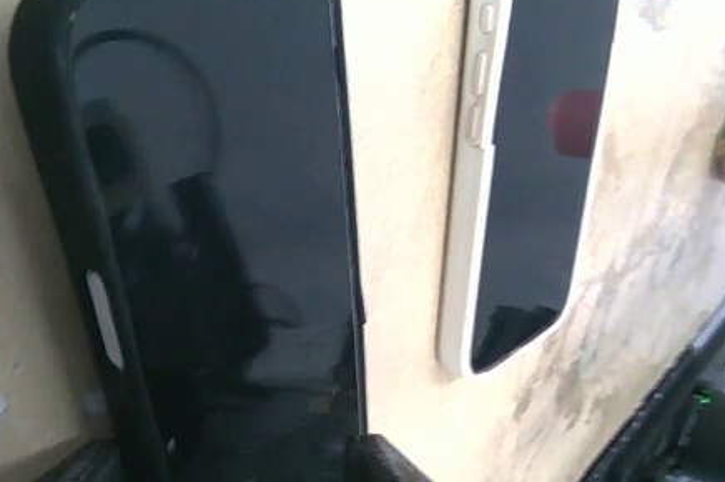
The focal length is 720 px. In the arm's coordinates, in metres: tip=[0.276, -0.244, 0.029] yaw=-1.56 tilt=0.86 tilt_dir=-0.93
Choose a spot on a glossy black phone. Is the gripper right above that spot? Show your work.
Glossy black phone: pixel (226, 223)
Going straight down, the gripper lands at: (221, 439)
Error right in the image ≈ 0.000 m
Error up in the image ≈ 0.046 m
Image right, in the arm's axes = (cos(yaw), sin(yaw)) = (cos(-1.56), sin(-1.56)) = (0.011, -1.000)
Image up, in the arm's axes = (-sin(yaw), cos(yaw)) = (1.000, 0.011)
Move = error right * image right + error up * image up = 0.000 * (0.011, -1.000) + 0.046 * (1.000, 0.011) = (0.046, 0.001) m
Target = tip + move = (0.276, -0.244) + (0.046, 0.001) = (0.322, -0.243) m
Distance to move = sqrt(0.046^2 + 0.001^2) = 0.046 m
Lined up (within 0.02 m)? 0.046 >= 0.02, so no
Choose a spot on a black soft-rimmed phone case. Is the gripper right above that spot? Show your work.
Black soft-rimmed phone case: pixel (87, 223)
Going straight down, the gripper lands at: (221, 439)
Error right in the image ≈ -0.027 m
Error up in the image ≈ 0.050 m
Image right, in the arm's axes = (cos(yaw), sin(yaw)) = (cos(-1.56), sin(-1.56)) = (0.011, -1.000)
Image up, in the arm's axes = (-sin(yaw), cos(yaw)) = (1.000, 0.011)
Move = error right * image right + error up * image up = -0.027 * (0.011, -1.000) + 0.050 * (1.000, 0.011) = (0.050, 0.028) m
Target = tip + move = (0.276, -0.244) + (0.050, 0.028) = (0.326, -0.216) m
Distance to move = sqrt(0.050^2 + 0.028^2) = 0.057 m
Lined up (within 0.02 m)? 0.057 >= 0.02, so no
